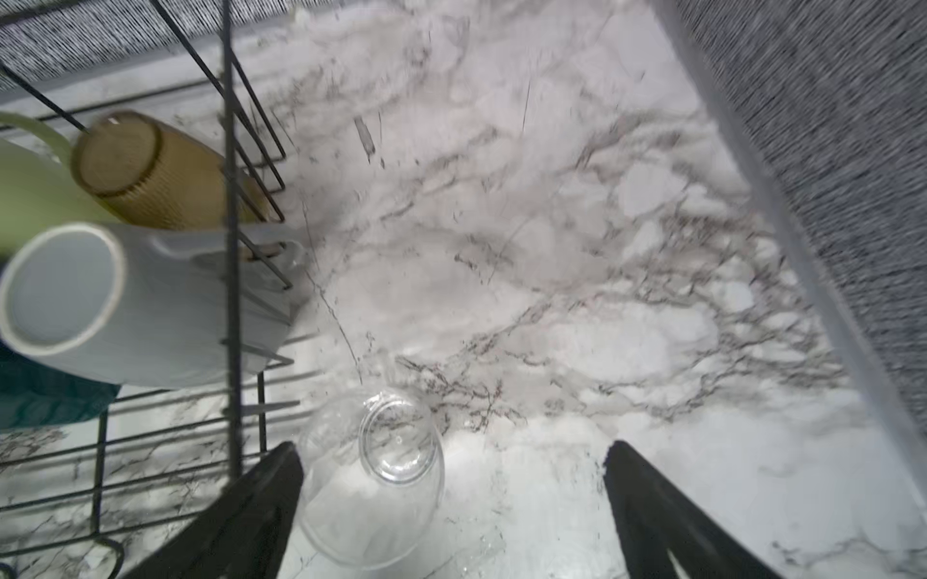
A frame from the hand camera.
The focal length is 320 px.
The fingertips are 6 inches off the countertop.
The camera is 10 inches above the countertop.
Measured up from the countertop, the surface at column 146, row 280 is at 5 inches.
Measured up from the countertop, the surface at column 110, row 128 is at 4 inches.
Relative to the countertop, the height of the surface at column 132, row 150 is 4 inches.
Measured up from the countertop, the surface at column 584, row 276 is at 0 inches.
